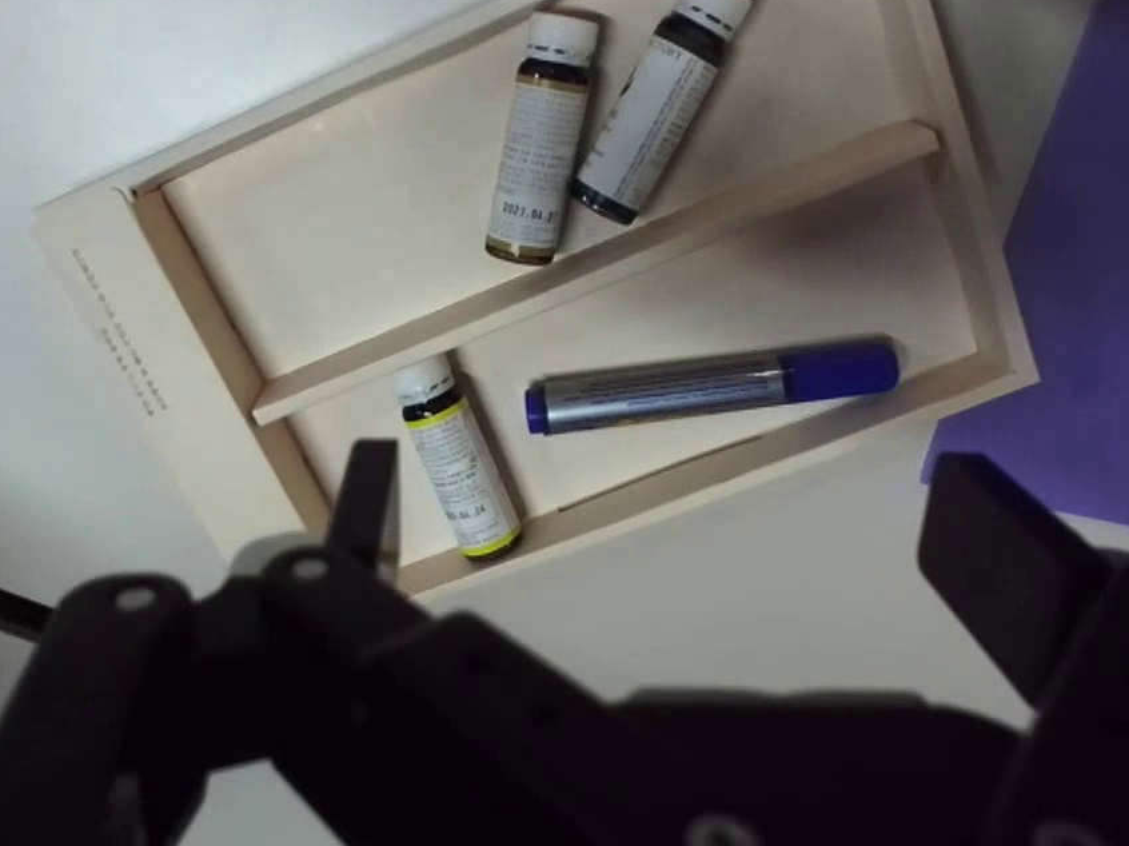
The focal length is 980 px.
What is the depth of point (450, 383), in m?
0.343
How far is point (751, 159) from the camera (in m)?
0.327
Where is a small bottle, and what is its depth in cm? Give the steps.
Position in the image: (465, 471)
Opposite edges: (416, 365), (497, 554)
Size in the image = √((497 - 416)² + (554 - 365)²) = 206 px
Physical size ≈ 7.4 cm
Distance = focal length × physical size / size in the image = 980 × 7.4 / 206 = 35.2 cm
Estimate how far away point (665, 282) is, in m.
0.342
